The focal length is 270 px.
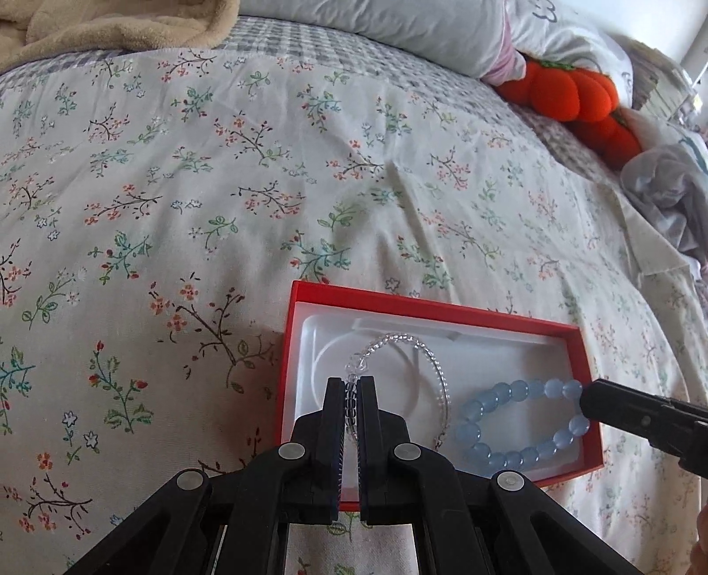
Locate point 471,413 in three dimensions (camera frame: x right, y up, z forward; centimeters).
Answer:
(5.7, -5.7, 14.6)

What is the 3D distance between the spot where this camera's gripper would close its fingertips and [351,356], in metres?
0.022

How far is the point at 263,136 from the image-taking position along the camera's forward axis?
0.282 m

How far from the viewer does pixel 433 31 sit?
437 mm

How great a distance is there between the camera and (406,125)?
12.65 inches

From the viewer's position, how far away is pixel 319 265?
208 mm

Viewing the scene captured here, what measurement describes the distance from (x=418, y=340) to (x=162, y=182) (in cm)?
22.1

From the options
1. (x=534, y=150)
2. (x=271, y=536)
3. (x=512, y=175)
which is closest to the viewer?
(x=271, y=536)

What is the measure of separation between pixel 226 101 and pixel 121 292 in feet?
0.733

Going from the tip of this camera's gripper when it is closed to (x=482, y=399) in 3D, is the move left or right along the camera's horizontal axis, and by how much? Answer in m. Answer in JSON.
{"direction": "right", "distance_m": 0.065}

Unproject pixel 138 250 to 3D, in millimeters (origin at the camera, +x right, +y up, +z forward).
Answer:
(-137, 30, 173)

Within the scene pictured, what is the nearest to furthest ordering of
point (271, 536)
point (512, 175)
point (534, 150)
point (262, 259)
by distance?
point (271, 536) < point (262, 259) < point (512, 175) < point (534, 150)

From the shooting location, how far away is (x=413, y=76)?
397 millimetres

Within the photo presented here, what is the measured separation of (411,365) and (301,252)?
4.06 inches

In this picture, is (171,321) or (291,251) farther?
(291,251)

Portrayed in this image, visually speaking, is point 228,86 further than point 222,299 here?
Yes

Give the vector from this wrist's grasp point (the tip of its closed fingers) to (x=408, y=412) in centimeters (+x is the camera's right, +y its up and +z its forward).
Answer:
(2.5, -1.9, 1.4)

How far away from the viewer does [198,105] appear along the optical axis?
0.854 feet

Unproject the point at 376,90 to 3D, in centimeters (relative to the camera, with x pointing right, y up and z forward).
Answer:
(2.4, 23.4, 31.4)

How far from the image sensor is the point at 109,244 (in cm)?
16.6

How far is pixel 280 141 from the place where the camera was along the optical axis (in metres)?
0.286

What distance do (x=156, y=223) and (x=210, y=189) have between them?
0.184 ft

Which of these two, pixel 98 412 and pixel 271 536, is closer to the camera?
pixel 271 536

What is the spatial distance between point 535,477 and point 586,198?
0.483 metres

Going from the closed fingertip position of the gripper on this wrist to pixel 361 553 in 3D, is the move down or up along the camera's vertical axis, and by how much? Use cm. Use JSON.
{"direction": "down", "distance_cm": 9.8}

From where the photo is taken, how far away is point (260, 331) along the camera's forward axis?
17.5cm

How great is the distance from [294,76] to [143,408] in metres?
0.328
